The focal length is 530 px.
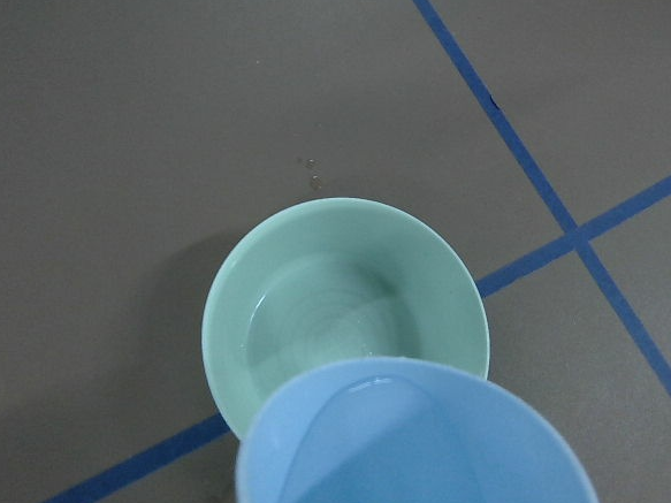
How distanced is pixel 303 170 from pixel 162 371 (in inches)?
4.91

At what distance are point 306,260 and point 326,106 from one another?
0.324ft

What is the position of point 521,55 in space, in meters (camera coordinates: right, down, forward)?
(0.120, -0.126, 0.339)

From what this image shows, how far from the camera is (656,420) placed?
0.27 m

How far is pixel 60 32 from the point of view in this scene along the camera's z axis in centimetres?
29.3

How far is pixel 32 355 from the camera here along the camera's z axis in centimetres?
24.0

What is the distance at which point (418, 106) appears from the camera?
0.31 meters

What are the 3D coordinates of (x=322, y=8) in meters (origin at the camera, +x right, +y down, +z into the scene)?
(-0.008, -0.150, 0.326)

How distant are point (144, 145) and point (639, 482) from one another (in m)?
0.30

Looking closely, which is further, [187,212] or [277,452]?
[187,212]

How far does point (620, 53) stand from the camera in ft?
1.16

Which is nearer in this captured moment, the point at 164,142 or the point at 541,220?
the point at 164,142

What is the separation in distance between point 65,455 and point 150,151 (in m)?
0.15

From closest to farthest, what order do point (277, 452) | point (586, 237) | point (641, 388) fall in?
1. point (277, 452)
2. point (641, 388)
3. point (586, 237)

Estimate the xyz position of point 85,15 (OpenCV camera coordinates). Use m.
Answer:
(-0.141, -0.133, 0.299)

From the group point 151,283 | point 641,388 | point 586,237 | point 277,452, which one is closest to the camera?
point 277,452

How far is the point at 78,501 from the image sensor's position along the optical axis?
0.737 ft

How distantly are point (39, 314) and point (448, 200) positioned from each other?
21.4 centimetres

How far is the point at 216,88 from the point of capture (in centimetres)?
29.7

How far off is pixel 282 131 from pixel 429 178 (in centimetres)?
8.7

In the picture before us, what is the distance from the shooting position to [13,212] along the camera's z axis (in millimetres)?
259

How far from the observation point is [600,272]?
297 mm
